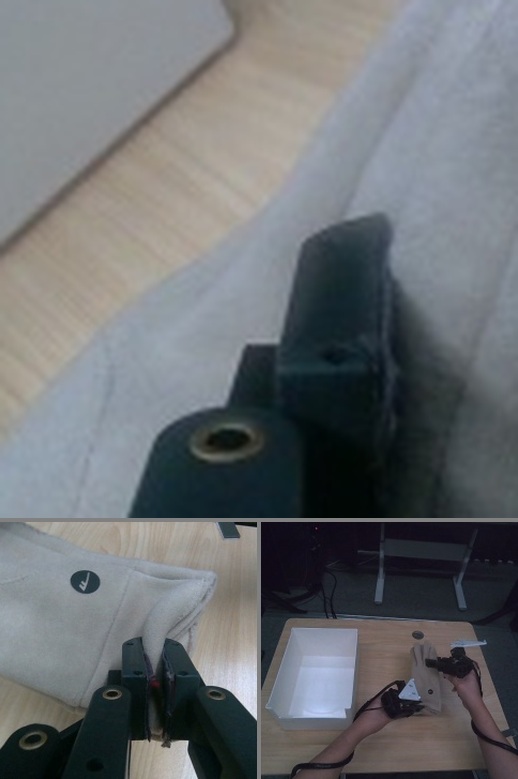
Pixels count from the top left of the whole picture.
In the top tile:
Q: Depth of the glove @ (490,214) from the viewer?
A: 8.5 cm.
Q: how about the spot at (345,354), is it farther than 5.7 cm from the camera
A: Yes.
Q: Work out how far the spot at (384,503) is from the camera's viewpoint.
A: 8.9 cm.
Q: Seen from the camera, which is farther off, the spot at (278,87) or the spot at (477,400)?
A: The spot at (278,87).
